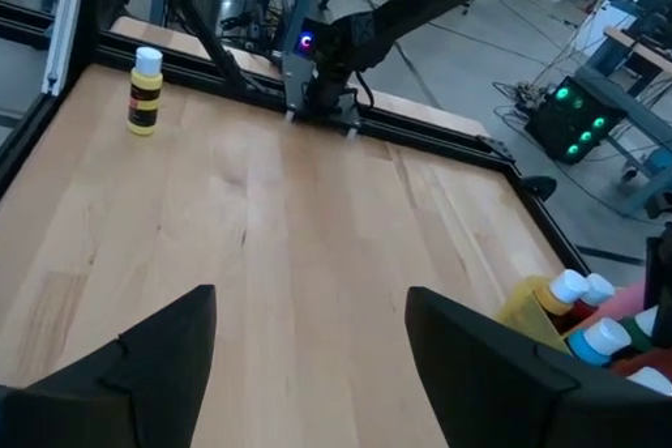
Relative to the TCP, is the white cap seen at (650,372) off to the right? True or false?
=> True
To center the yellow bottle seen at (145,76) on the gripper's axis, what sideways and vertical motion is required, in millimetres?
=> Move the gripper 158 mm to the left and 52 mm up.
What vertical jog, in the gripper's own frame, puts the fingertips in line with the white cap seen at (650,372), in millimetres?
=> The up/down move of the end effector in its own frame that lines it up with the white cap seen at (650,372) is 174 mm down.
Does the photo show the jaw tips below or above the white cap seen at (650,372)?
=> The jaw tips appear above the white cap seen at (650,372) in the photo.
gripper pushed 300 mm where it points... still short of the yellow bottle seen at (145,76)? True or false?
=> True
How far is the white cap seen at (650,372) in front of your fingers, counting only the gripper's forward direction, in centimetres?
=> Still 18.8 cm.
